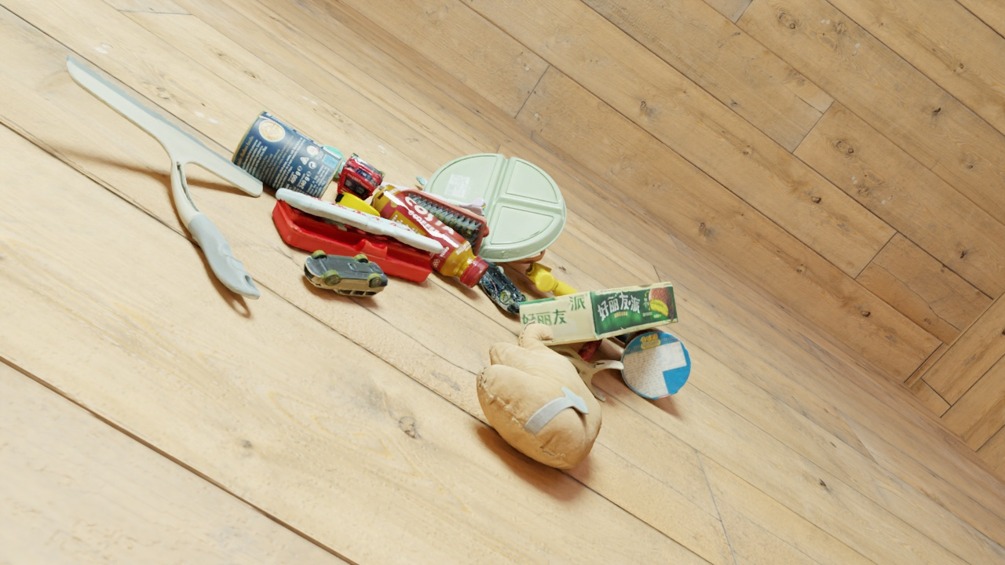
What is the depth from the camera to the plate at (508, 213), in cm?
110.9
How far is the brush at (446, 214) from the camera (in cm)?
102.0
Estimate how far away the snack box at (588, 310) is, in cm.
97.9
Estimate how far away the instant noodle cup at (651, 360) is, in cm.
106.3
